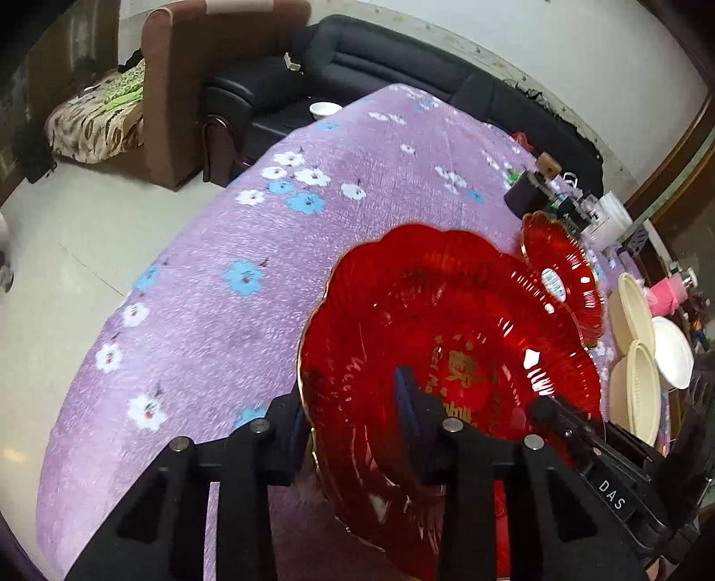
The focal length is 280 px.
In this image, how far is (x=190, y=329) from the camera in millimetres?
123

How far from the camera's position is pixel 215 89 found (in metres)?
0.743

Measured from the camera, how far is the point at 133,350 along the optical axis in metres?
0.107

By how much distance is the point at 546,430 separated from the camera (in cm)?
13.8

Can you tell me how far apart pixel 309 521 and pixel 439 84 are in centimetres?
149.2

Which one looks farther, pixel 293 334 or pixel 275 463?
pixel 293 334

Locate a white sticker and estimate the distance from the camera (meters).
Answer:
(553, 284), 0.252 meters

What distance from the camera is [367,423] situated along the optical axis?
120 millimetres

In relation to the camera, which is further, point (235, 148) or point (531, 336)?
point (235, 148)

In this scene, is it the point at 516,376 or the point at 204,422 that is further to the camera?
the point at 516,376

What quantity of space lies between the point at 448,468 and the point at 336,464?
4.7 centimetres

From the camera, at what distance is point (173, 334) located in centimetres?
11.8

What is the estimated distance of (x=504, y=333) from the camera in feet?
0.581

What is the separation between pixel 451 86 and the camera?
0.958m

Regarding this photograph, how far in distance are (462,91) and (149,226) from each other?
1.572 m

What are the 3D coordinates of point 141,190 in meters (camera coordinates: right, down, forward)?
(-1.089, -0.559, 0.994)

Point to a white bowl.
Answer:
[672,351]

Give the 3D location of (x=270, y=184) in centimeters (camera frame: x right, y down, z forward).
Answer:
(-6.4, -8.7, 18.6)

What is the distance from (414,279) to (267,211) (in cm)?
10.7

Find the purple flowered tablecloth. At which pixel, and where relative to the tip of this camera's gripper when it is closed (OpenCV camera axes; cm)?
(268,250), offset (-5.3, -6.5, 2.9)
